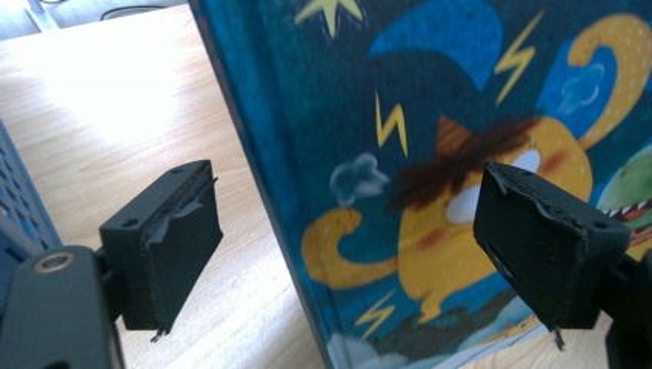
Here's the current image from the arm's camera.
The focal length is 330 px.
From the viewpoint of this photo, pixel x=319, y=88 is 8.7 cm away.
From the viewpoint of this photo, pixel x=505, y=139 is 11.4 cm away.
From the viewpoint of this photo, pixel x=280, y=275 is 21.7 cm away.
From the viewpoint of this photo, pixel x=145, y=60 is 34.2 cm away.
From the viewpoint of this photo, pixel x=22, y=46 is 33.1 cm away.
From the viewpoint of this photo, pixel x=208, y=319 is 19.4 cm away.
